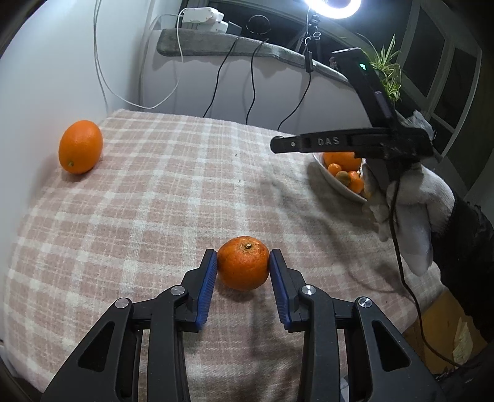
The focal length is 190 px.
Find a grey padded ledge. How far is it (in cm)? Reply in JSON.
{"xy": [215, 46], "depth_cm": 35.6}
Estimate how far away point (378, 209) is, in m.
0.151
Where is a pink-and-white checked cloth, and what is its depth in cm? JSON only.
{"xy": [173, 185], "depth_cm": 19.9}
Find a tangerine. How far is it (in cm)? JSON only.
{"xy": [242, 262], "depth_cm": 11.3}
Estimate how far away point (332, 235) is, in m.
0.205
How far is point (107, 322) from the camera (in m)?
0.049
